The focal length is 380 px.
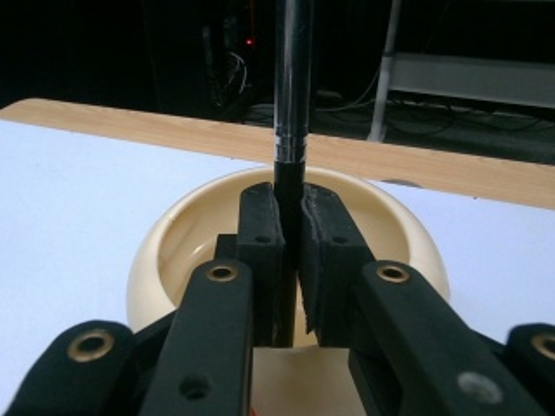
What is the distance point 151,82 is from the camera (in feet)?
4.59

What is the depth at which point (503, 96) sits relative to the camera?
54.57 inches

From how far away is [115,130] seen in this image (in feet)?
1.44

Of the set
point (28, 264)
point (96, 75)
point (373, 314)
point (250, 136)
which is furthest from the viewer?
point (96, 75)

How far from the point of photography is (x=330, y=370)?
0.243 feet

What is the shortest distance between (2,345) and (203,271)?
0.20 m

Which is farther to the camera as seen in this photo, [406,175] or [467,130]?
[467,130]

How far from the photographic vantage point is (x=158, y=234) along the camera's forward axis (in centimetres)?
12.2

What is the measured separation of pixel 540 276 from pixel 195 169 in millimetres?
264

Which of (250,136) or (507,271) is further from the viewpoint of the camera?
(250,136)

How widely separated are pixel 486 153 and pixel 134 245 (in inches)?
65.87

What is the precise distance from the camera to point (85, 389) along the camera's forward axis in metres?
0.05

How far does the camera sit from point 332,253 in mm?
78

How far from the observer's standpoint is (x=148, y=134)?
16.88 inches

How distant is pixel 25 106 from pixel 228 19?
4.518ft

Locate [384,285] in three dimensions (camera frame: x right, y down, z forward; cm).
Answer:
(1.9, 1.4, 7.0)

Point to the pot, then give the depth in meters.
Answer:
(176,238), 0.130 meters

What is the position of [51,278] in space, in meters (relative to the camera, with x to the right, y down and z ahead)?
(-0.150, 0.047, 0.241)
